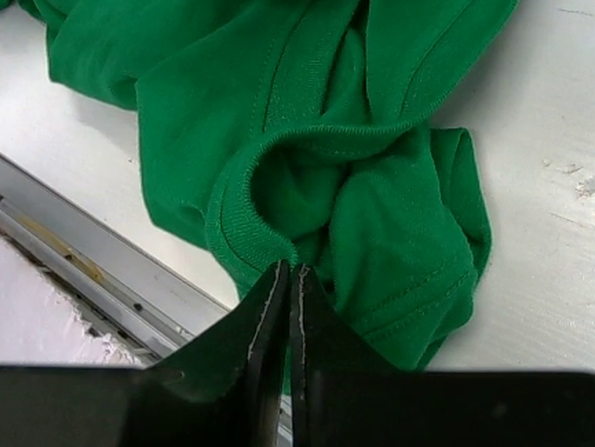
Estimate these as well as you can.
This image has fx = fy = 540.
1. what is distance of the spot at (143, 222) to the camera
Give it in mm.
272 mm
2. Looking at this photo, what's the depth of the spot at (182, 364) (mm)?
80 mm
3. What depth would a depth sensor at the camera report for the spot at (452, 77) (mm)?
164 mm
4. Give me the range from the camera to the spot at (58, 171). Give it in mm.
315 mm
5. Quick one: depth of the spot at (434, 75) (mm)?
164 mm
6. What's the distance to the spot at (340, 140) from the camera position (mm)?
159 mm
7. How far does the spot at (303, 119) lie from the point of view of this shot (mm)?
171 mm
